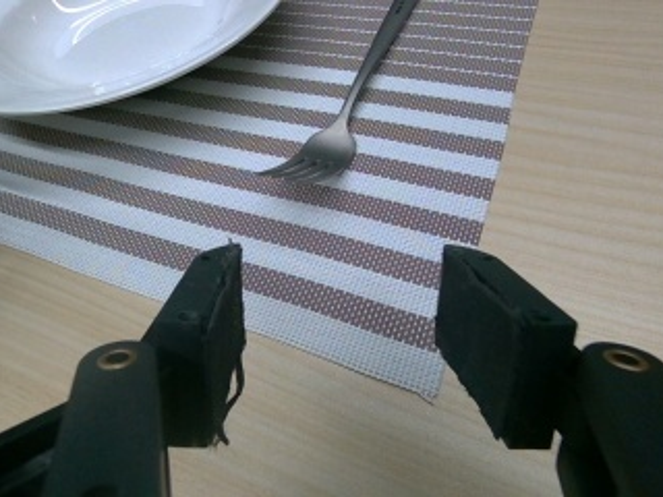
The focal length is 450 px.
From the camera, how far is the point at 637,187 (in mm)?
181

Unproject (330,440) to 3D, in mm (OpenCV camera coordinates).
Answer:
(-1, 58, 137)

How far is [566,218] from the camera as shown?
17.5 cm

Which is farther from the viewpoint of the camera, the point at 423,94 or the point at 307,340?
the point at 423,94

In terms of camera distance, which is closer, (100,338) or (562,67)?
(100,338)

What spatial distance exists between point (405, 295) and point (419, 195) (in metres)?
0.047

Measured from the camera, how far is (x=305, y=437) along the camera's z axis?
0.138m

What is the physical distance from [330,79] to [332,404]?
166 millimetres

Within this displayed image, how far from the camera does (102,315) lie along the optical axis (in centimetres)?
16.7

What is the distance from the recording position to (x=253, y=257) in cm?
17.6

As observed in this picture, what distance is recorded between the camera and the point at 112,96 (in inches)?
7.31

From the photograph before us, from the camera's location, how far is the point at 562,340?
7.0cm

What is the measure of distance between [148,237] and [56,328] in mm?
50

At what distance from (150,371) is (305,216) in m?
0.127

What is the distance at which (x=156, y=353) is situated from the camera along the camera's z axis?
0.069 metres

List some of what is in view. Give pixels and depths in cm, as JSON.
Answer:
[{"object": "striped placemat", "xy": [175, 208], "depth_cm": 19.5}, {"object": "table", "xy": [610, 187], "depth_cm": 18.2}, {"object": "fork", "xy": [330, 145], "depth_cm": 20.4}]

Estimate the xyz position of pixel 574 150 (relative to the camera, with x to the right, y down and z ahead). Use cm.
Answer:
(10.1, -4.1, 19.4)
